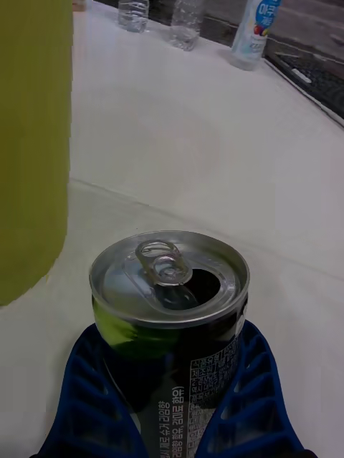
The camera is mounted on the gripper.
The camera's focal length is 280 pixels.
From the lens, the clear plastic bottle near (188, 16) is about 55 cm away.
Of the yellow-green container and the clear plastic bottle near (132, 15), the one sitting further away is the clear plastic bottle.
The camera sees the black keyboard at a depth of 56 cm.
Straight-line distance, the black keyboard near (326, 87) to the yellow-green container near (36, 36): 63 cm.
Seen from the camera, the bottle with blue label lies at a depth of 54 cm.
